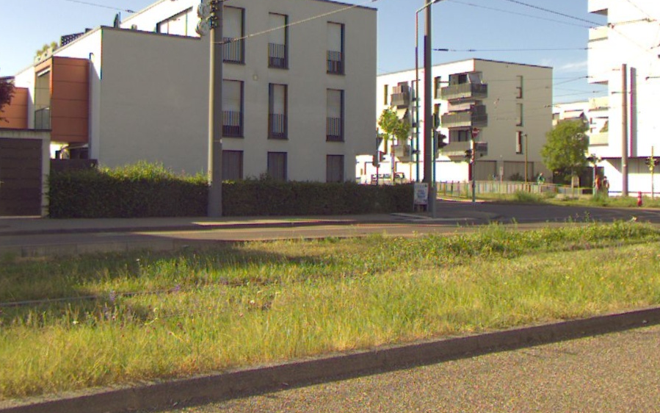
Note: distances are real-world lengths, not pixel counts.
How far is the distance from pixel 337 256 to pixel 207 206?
1277cm

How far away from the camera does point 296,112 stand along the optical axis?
31.5m

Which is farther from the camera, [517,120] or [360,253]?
[517,120]

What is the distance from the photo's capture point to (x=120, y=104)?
2615 centimetres

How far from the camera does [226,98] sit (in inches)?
1160

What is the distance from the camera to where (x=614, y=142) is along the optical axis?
208 feet

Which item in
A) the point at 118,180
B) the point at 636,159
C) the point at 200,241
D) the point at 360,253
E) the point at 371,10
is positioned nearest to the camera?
the point at 360,253

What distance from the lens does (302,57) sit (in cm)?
3164

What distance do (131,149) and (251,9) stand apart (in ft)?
25.9

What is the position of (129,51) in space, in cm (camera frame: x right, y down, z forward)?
(-761, -562, 2643)

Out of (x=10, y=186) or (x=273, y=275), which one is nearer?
(x=273, y=275)

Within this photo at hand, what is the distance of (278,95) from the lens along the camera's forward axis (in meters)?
31.1

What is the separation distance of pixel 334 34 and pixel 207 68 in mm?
10408

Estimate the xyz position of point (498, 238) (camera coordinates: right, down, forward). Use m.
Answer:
(3.21, 0.57, 14.73)

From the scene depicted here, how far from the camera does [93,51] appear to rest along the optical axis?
25850 millimetres

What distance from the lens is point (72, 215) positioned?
20.4 metres

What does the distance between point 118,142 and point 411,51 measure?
518 inches

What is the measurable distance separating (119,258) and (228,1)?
20.1m

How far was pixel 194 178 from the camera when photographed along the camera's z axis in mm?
24229

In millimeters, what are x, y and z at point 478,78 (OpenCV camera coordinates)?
(15106, -12745, 77044)

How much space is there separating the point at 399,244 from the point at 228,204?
41.7ft

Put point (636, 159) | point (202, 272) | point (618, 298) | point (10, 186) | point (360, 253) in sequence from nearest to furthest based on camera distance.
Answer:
1. point (618, 298)
2. point (202, 272)
3. point (360, 253)
4. point (10, 186)
5. point (636, 159)

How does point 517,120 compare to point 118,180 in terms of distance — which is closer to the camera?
point 118,180
